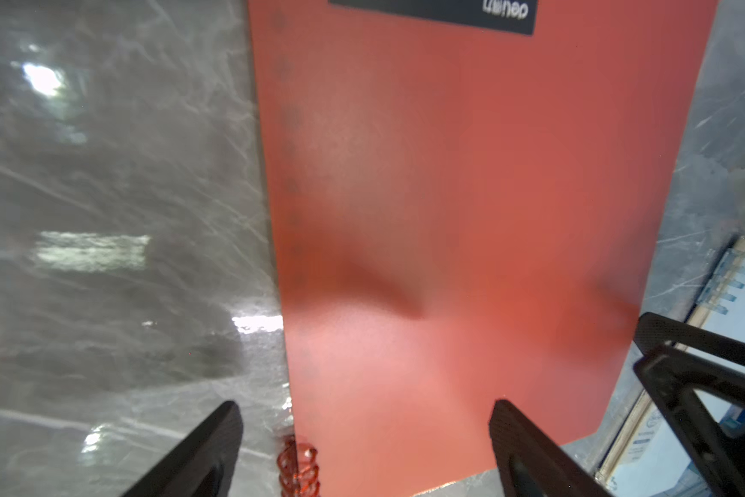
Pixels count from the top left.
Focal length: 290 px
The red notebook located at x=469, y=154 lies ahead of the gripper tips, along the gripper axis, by 5 cm.
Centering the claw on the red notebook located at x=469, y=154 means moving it 4 cm right and 7 cm up.
